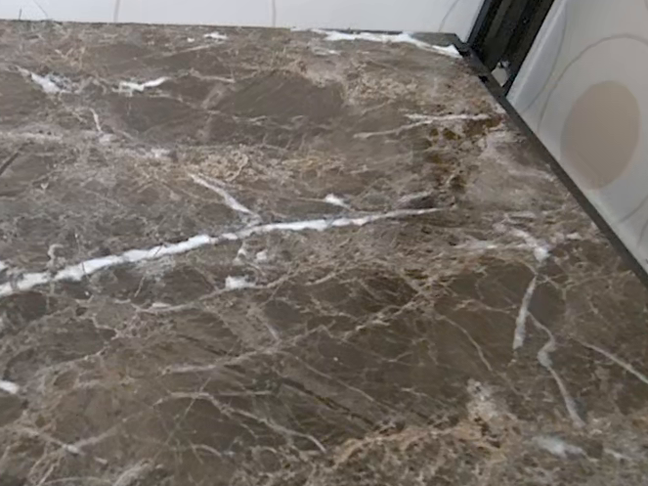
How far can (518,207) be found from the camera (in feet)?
1.10

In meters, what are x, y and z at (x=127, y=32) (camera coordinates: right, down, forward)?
(-0.112, -0.109, 0.372)

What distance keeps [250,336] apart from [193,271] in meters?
0.04

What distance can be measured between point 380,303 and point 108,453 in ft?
0.40

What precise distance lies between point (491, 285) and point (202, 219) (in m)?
0.12

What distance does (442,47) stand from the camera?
442 mm

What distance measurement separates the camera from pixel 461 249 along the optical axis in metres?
0.30

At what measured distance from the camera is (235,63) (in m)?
0.38

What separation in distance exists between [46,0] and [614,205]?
0.35 metres

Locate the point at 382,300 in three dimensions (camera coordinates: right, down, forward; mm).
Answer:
(21, 23, 267)

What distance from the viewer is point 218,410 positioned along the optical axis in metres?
0.21

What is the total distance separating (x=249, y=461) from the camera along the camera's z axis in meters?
0.20

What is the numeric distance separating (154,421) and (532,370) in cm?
14.1

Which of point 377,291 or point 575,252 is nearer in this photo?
point 377,291

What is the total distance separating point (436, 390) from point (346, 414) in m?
0.04

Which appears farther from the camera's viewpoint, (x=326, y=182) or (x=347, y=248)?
(x=326, y=182)

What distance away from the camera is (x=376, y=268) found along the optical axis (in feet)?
0.92

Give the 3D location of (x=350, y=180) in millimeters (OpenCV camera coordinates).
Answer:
(9, -25, 321)

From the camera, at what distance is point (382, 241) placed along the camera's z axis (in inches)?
11.56

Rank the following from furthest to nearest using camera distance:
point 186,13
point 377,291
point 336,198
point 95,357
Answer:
point 186,13, point 336,198, point 377,291, point 95,357

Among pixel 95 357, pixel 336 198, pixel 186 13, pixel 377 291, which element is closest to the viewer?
pixel 95 357

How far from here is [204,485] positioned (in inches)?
7.38
